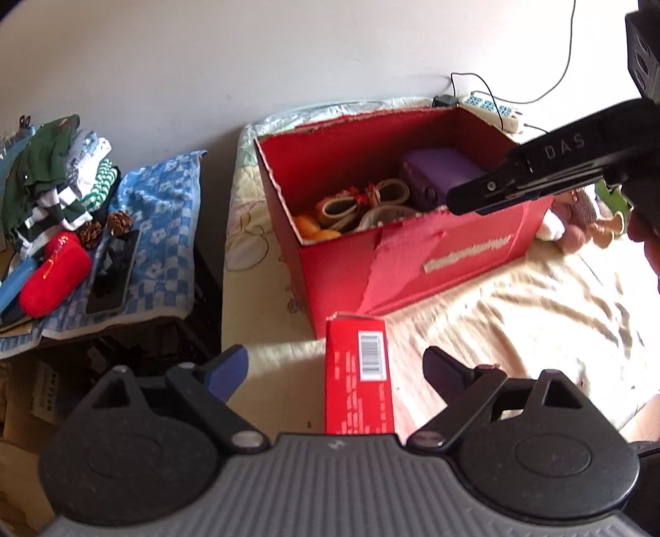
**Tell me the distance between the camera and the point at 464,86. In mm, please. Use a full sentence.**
From the lens, the point at 464,86 is about 657 mm away.

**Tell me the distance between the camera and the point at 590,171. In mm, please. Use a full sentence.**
From the lens, the point at 590,171 is about 89 mm away.

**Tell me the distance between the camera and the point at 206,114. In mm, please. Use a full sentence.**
From the lens, the point at 206,114 is about 593 mm away.

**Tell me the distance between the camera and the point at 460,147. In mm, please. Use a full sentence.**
From the lens, the point at 460,147 is about 400 mm away.

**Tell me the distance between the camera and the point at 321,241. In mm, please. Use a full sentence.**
From the lens, the point at 321,241 is about 202 mm away.

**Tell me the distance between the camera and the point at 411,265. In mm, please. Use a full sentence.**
From the lens, the point at 411,265 is about 258 mm away.

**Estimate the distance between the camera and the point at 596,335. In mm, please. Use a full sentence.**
From the lens, the point at 596,335 is about 273 mm away.

